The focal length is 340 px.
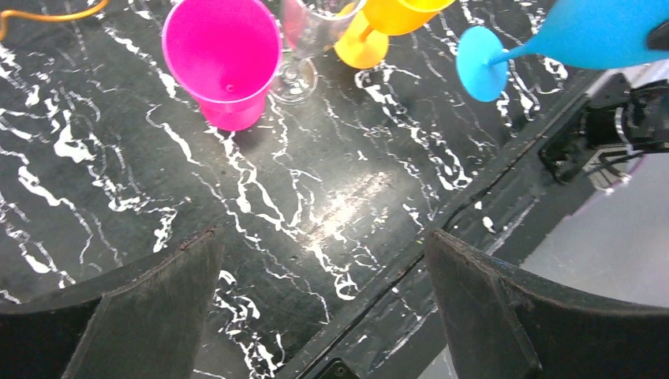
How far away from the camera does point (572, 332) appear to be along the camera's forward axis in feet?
0.199

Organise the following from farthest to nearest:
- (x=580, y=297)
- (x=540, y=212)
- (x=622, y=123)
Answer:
(x=540, y=212) → (x=622, y=123) → (x=580, y=297)

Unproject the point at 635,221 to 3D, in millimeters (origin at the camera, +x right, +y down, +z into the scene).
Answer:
(502, 47, 550)

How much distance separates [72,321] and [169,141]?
0.364m

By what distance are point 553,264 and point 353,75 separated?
1.358 feet

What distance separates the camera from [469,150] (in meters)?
0.479

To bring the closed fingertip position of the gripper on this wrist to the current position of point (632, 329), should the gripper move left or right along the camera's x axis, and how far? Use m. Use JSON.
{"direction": "right", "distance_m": 0.047}

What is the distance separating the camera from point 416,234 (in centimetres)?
46.4

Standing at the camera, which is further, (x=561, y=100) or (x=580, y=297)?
(x=561, y=100)

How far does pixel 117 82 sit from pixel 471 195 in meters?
0.469

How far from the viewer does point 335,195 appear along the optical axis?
43.7 cm

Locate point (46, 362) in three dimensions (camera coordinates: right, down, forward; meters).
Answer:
(-0.049, 0.030, 0.059)

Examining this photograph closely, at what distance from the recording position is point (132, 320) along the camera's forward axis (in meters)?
0.082

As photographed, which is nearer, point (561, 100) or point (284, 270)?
point (284, 270)

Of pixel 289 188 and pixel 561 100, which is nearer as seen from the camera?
pixel 289 188

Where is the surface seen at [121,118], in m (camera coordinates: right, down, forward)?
(-0.231, -0.083, 0.378)

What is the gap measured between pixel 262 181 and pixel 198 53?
0.167 m

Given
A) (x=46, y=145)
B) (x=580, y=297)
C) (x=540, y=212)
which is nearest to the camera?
(x=580, y=297)

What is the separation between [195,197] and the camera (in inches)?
15.67

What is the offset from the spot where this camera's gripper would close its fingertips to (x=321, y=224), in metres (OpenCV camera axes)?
(-0.006, 0.023, 0.284)

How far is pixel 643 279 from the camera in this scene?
55.6 centimetres

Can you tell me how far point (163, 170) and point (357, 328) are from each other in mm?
312

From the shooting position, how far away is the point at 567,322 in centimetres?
6.2

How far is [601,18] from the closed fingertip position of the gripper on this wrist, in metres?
0.234

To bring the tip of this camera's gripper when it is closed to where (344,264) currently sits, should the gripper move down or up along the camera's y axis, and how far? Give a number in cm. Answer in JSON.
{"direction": "down", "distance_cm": 7.4}

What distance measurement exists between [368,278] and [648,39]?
34.9cm

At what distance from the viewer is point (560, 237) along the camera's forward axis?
0.518 meters
